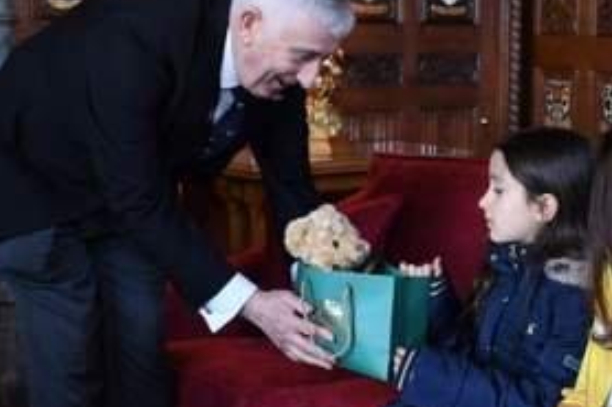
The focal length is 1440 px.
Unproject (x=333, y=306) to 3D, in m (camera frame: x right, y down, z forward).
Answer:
(0.05, 0.19, 2.62)

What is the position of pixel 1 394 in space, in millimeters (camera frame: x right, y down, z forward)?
(-919, 582, 4438)

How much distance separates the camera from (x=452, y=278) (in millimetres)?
3247

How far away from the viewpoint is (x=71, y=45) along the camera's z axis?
2737mm

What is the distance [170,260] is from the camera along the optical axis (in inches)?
106

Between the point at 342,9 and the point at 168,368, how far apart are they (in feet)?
3.18

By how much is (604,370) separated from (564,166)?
41cm

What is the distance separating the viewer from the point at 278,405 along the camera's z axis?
9.35 ft

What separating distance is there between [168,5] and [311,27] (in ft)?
1.09

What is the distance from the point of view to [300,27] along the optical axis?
8.21ft

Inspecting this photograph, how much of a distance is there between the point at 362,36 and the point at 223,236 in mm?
898

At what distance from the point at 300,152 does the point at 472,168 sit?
0.55m

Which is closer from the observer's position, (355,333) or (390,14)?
(355,333)

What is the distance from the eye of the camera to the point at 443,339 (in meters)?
2.64

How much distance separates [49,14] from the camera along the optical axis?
4.35m

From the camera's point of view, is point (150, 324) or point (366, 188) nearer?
point (150, 324)

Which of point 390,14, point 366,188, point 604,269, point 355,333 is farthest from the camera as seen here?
point 390,14

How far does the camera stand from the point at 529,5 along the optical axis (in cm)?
552

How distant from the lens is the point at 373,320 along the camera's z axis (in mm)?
2571

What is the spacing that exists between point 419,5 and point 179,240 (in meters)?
2.77

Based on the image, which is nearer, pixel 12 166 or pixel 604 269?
pixel 604 269

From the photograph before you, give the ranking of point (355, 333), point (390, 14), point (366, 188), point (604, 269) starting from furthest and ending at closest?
1. point (390, 14)
2. point (366, 188)
3. point (355, 333)
4. point (604, 269)

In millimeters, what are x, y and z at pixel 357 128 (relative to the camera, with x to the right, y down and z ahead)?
(186, -267, 5174)
